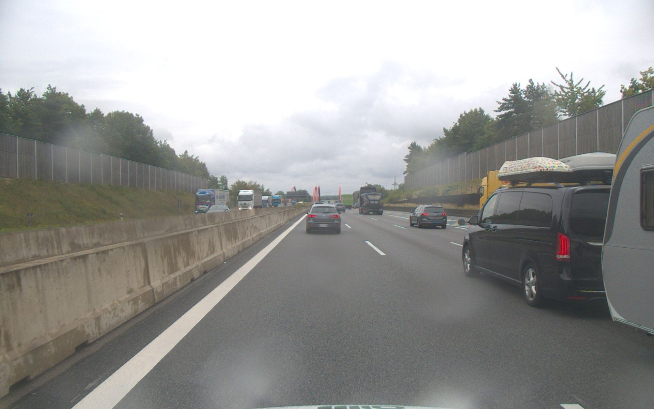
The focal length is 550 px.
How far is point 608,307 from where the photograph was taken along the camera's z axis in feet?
20.7

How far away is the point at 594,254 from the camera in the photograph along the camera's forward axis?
659 cm

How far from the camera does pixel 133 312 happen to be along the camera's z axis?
7.07m

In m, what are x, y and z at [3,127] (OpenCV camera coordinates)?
(-34.80, -7.38, 58.22)

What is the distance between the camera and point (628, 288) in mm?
6314

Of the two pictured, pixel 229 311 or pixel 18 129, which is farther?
pixel 18 129

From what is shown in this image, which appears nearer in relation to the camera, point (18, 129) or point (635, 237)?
point (635, 237)

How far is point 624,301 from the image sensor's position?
626 centimetres

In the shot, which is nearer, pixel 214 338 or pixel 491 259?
pixel 214 338

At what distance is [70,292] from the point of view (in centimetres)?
551

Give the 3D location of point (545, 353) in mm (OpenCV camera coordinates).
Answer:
(2213, 1507, 5719)

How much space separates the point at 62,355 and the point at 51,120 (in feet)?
258

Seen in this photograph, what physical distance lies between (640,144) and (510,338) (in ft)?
8.19

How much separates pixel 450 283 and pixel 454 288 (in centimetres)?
59

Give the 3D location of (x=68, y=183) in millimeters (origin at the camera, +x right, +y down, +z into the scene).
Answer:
(-35541, -2257, 74151)

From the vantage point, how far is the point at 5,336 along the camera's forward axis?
170 inches

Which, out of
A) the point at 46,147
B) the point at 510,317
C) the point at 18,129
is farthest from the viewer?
the point at 46,147

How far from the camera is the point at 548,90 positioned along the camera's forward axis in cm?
6731

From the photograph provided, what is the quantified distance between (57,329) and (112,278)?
5.04 feet

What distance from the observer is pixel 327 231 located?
25.2 m

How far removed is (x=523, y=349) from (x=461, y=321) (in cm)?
145

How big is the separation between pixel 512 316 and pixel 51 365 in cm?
569

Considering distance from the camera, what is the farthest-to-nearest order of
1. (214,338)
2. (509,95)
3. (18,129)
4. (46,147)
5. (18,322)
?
(509,95)
(46,147)
(18,129)
(214,338)
(18,322)
